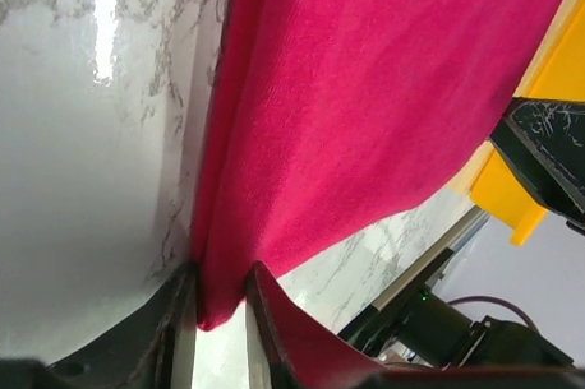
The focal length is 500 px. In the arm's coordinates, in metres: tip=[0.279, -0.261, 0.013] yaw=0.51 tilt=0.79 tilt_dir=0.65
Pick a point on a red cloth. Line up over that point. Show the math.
Red cloth: pixel (387, 27)
Where the gripper would land: (217, 273)
Error right in the picture ≈ 0.060 m
Error up in the picture ≈ 0.058 m
Picture right, in the arm's axes = (cos(yaw), sin(yaw)) = (cos(0.51), sin(0.51)) = (0.873, 0.488)
Picture up, in the arm's axes = (-sin(yaw), cos(yaw)) = (-0.488, 0.873)
Move = error right × picture right + error up × picture up = 0.060 × (0.873, 0.488) + 0.058 × (-0.488, 0.873) = (0.024, 0.080) m
Goal = tip + move = (0.279, -0.261) + (0.024, 0.080) = (0.303, -0.181) m
Distance to move = √(0.024² + 0.080²) = 0.084 m
Already lined up (within 0.02 m)? 0.084 ≥ 0.02, so no
